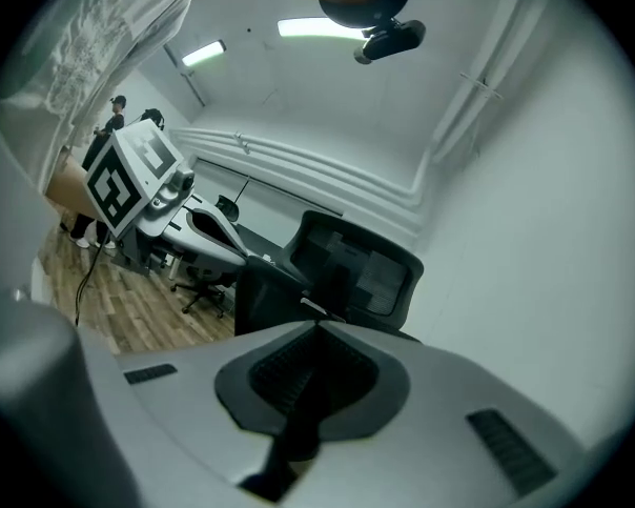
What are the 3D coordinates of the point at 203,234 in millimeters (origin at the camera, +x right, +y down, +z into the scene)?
(-124, -21, 150)

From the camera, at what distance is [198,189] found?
2258 millimetres

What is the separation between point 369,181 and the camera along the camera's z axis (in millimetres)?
1421

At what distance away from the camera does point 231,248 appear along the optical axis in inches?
6.84

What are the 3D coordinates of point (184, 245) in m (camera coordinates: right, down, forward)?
(-0.127, -0.007, 0.124)

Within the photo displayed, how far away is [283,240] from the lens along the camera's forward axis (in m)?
2.010

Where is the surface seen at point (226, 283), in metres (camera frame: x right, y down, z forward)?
(-0.885, 0.293, 1.413)

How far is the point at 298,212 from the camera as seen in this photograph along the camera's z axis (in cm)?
200.8

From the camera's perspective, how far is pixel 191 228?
0.139 metres

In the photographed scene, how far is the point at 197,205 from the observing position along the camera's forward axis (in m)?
0.162

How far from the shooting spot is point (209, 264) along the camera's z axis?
15.0cm

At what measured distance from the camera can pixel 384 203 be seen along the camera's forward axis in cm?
149.9
